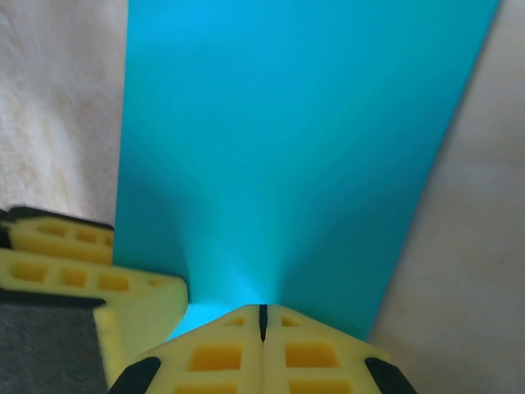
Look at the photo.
Along the gripper's pointing direction, how far is the fingertip plane from the teal paper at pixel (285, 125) (mm)? Digits only.
15
Relative to the gripper's current aim, how far over and up or down is the teal paper (mm)?
right: 5, up: 54
